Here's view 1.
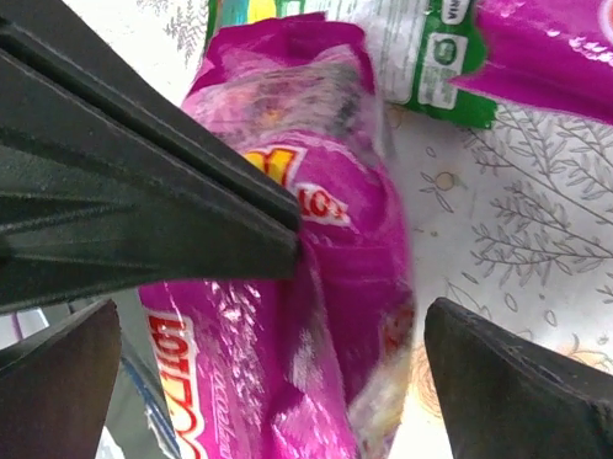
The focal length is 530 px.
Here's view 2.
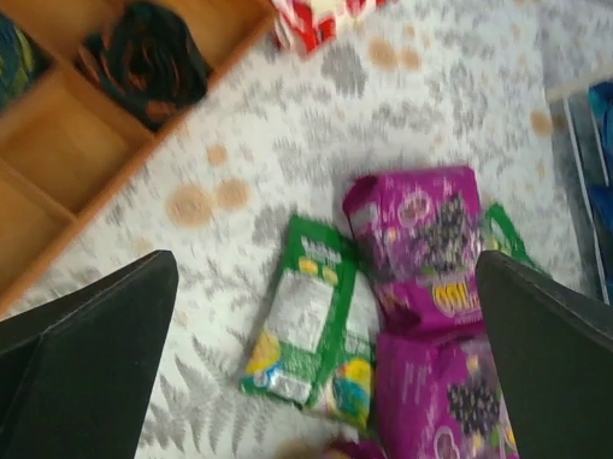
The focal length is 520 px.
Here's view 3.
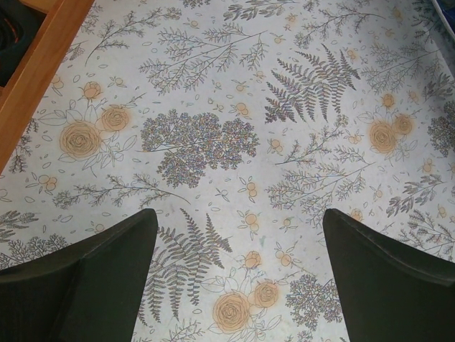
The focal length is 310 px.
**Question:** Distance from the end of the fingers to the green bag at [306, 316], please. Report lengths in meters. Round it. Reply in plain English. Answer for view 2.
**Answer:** The straight-line distance between the gripper tips and the green bag at [306, 316] is 0.31 metres.

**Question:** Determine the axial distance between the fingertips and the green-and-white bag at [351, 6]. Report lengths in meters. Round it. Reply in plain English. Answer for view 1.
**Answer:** The remaining forward travel before the fingers are even with the green-and-white bag at [351, 6] is 0.14 metres.

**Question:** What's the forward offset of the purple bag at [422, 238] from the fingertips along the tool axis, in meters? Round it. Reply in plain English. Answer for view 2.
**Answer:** Depth-wise, along the approach, the purple bag at [422, 238] lies in front of the fingers by 0.20 metres.

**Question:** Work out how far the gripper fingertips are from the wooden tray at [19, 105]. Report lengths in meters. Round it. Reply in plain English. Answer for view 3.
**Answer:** The Euclidean distance from the gripper fingertips to the wooden tray at [19, 105] is 0.26 metres.

